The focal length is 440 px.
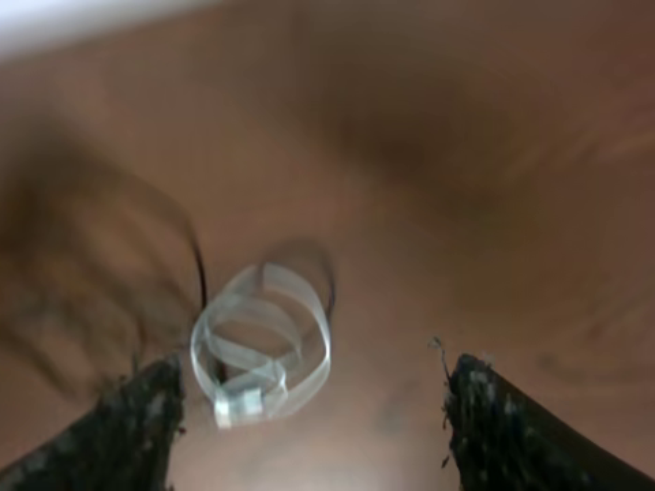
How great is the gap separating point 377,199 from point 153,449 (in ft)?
1.358

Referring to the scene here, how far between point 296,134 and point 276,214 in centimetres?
9.6

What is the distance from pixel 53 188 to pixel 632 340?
24.83 inches

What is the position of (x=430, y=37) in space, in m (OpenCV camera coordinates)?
(0.120, -0.242, 0.518)

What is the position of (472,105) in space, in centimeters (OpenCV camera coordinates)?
(16.1, -15.6, 49.9)

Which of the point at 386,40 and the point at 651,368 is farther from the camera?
the point at 386,40

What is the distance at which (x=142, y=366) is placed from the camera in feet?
1.461

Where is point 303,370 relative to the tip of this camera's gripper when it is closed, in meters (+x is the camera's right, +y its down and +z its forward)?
(-0.019, 0.090, 0.347)

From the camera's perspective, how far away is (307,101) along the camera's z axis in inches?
19.86

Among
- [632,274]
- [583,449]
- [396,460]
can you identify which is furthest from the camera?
[632,274]

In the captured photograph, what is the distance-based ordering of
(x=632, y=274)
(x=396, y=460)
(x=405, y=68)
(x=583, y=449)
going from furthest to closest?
1. (x=405, y=68)
2. (x=632, y=274)
3. (x=396, y=460)
4. (x=583, y=449)

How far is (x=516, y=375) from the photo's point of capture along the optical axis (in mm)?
436

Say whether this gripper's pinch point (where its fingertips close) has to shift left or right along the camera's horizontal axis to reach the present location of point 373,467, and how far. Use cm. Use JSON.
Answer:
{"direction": "right", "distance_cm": 4.8}

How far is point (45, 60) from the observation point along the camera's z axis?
1.726 feet

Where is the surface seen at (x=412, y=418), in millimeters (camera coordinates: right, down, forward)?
(82, 166, 430)

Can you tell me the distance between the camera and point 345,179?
48.3 cm

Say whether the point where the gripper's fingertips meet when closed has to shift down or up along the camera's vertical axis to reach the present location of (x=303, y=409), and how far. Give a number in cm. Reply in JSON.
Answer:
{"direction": "down", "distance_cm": 12.7}

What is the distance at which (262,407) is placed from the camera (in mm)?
435

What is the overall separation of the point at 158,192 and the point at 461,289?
0.341 metres

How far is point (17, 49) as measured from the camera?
53.1 cm

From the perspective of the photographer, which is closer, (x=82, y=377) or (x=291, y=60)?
(x=82, y=377)

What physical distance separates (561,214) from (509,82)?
6.28 inches

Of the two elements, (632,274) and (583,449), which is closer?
(583,449)

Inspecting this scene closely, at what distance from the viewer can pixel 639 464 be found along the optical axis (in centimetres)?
41.8

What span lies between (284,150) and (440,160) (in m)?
0.170

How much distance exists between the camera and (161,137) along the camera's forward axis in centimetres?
50.0

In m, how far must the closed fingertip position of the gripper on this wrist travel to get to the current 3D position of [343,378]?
0.358
